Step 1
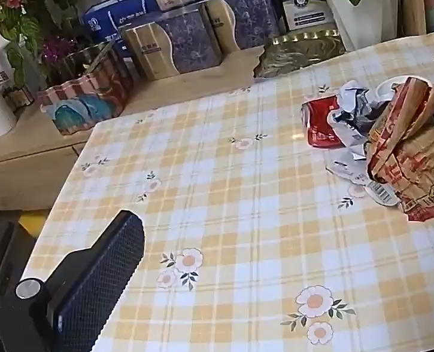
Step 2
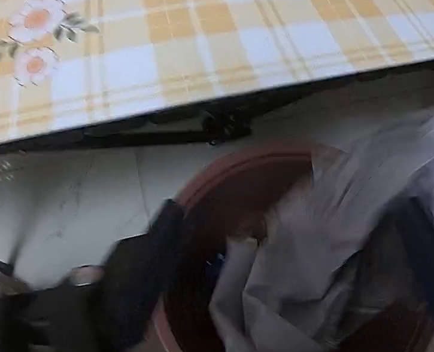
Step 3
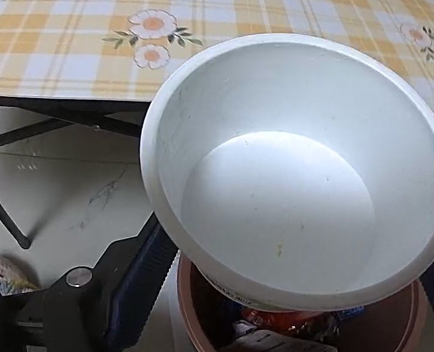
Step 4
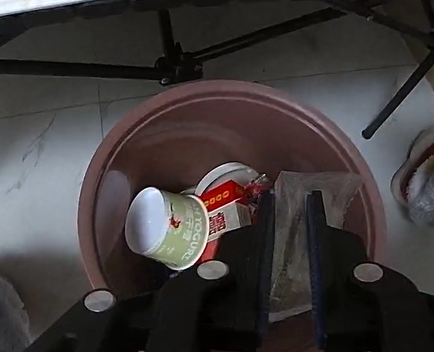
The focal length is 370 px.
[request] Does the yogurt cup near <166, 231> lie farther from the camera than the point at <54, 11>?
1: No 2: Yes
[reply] 2
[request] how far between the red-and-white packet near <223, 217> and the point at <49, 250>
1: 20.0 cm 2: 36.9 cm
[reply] 2
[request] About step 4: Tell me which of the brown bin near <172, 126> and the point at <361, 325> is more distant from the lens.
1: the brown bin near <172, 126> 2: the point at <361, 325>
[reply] 1
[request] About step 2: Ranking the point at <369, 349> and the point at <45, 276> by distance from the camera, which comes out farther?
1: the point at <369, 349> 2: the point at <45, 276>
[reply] 2
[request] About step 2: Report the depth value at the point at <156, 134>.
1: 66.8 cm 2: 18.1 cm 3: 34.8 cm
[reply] 3
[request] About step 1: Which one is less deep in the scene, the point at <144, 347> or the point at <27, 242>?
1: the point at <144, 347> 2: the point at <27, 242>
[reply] 1
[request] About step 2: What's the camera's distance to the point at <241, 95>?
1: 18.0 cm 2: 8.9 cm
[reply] 1
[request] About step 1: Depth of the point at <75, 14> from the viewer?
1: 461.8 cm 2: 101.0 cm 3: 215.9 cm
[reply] 2
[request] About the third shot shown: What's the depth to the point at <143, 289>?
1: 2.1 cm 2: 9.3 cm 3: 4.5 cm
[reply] 2
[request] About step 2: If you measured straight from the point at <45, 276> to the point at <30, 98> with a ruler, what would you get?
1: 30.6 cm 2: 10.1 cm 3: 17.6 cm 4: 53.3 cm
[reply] 4
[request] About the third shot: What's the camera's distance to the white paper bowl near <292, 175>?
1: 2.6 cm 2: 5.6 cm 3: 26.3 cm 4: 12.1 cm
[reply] 4
